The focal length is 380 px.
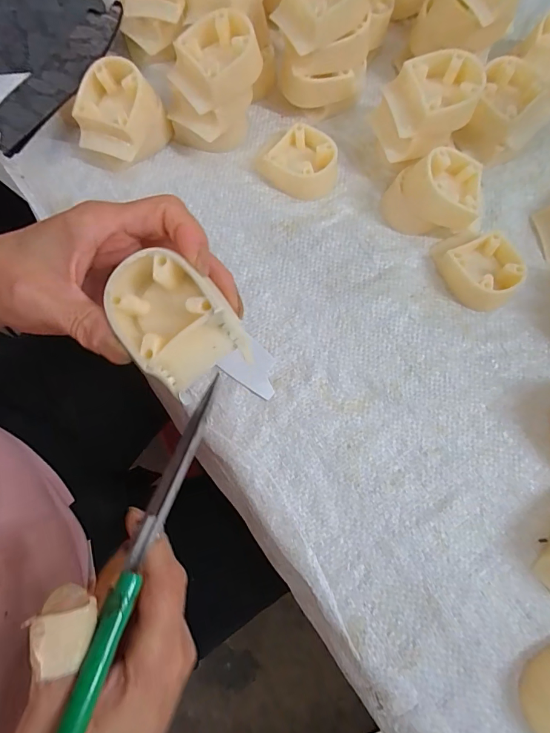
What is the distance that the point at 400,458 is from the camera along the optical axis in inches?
10.23

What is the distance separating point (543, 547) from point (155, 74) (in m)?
0.47

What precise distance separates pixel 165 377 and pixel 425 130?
0.25m

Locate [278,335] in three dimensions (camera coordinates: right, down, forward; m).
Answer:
(0.002, -0.022, 0.276)

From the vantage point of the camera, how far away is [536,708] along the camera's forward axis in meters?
0.22

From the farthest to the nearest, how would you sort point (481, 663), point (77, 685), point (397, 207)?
point (397, 207)
point (481, 663)
point (77, 685)

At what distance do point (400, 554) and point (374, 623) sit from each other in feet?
0.14

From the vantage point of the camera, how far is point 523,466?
0.26m

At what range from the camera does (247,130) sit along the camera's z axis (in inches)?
12.35

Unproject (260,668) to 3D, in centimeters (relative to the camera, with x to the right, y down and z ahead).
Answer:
(-3.3, 66.6, 84.7)

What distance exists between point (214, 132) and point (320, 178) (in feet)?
0.28

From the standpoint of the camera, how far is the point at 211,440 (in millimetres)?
258

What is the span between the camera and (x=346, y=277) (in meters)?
0.29

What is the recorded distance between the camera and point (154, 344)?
17.2 cm

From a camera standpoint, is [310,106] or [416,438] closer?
[416,438]

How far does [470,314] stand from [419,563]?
177 mm

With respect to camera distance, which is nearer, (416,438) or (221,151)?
(416,438)

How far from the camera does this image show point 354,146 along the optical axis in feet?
1.03

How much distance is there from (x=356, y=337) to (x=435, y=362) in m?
0.06

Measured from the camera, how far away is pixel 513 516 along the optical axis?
253mm

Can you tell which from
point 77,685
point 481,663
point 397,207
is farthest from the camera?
point 397,207

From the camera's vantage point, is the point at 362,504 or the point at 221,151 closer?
the point at 362,504

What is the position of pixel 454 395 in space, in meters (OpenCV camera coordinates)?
(0.126, 0.021, 0.270)
